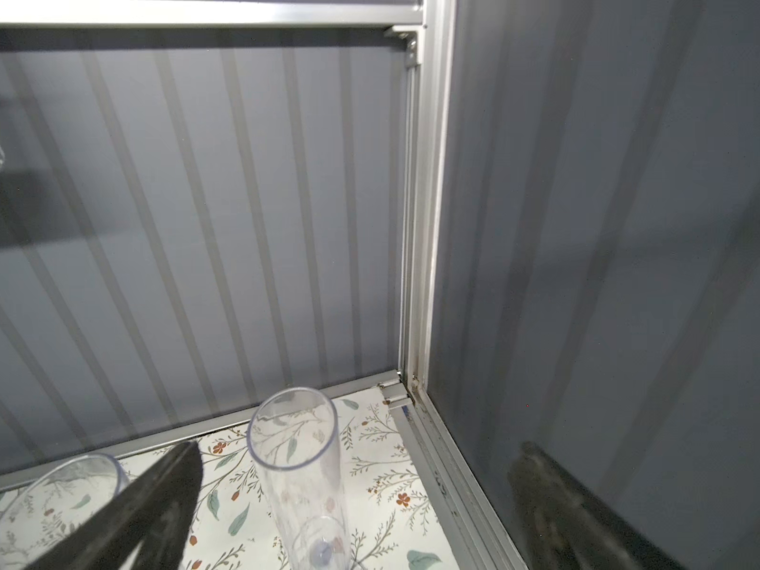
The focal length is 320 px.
If the arm drove the camera straight at either of the corner post at [421, 222] or the upright flute at [298, 469] at the same speed, which would leave less time to stop before impact?
the upright flute
Of the two ends of the x-interval covering the upright flute at [298, 469] and the corner post at [421, 222], which, right or left, is set by the upright flute at [298, 469]?
left
Which would a tape measure from the camera show a bigger reading for, the upright flute at [298, 469] or the corner post at [421, 222]?
the corner post
If you stuck a marker halfway between the upright flute at [298, 469] and the corner post at [421, 222], which side of the marker would the upright flute at [298, 469] be on, right or left?
left
Sliding a ruler held flat across the picture from its top edge downward, which of the upright flute at [298, 469] or the corner post at [421, 222] does the ruler reach first?
the corner post
